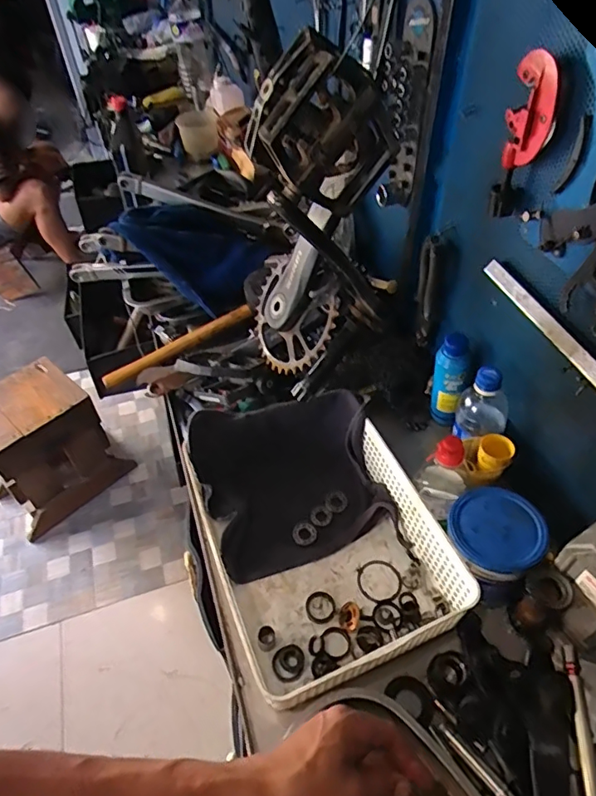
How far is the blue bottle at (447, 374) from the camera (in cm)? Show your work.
Opposite edges: (456, 332), (442, 425)
Actual size across the line of sight ≈ 13.5 cm
Apparent size = √((456 − 442)² + (425 − 332)²) = 94 px
Focal length ≈ 510 px
Depth = focal length × actual size ÷ apparent size = 510 × 13.5 ÷ 94 = 73.2 cm
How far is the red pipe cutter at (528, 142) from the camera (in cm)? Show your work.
Opposite edges: (540, 48), (511, 214)
Actual size across the line of sight ≈ 16.7 cm
Apparent size = √((540 − 511)² + (214 − 48)²) = 169 px
Depth = focal length × actual size ÷ apparent size = 510 × 16.7 ÷ 169 = 50.4 cm
